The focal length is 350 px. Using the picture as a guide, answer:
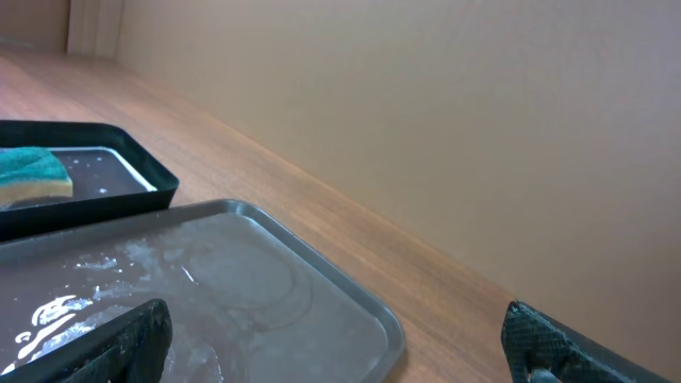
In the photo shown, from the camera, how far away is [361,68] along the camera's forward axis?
0.626 meters

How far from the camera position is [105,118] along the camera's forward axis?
1.909ft

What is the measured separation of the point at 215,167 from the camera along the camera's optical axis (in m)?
0.577

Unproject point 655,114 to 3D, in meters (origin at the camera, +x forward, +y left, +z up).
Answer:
(0.463, -0.431, 0.103)

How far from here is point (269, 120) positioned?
735 mm

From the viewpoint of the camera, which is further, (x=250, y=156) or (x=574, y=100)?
(x=250, y=156)

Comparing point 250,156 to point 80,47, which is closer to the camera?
point 250,156

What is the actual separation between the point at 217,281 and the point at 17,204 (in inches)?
7.98

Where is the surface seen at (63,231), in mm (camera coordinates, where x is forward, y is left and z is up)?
(320, 256, -39)

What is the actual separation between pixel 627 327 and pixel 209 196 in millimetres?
664

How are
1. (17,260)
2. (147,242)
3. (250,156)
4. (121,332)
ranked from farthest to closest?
(250,156), (147,242), (17,260), (121,332)

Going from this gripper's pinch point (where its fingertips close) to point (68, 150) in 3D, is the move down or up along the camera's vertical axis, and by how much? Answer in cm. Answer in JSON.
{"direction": "up", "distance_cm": 8.7}

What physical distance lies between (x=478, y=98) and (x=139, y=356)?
1.893ft

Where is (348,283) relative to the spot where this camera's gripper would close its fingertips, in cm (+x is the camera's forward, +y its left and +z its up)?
(32.4, -1.4, -7.8)

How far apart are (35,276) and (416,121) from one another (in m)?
0.538

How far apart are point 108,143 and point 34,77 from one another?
0.300 m

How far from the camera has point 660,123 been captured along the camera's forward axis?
0.463m

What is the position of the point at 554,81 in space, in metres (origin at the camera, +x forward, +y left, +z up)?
(0.504, -0.321, 0.160)

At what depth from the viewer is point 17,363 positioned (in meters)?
0.226

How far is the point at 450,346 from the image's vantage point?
40.4cm

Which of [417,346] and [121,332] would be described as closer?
[121,332]

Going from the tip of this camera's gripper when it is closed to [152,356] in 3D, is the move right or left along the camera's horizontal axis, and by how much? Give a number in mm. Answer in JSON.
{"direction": "left", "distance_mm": 46}

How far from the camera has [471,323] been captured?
1.517 feet

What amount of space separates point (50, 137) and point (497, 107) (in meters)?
0.630

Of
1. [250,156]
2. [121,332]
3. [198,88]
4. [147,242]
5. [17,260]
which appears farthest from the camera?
[198,88]

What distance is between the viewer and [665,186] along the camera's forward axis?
18.69 inches

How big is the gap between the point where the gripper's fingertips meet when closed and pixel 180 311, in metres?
0.263
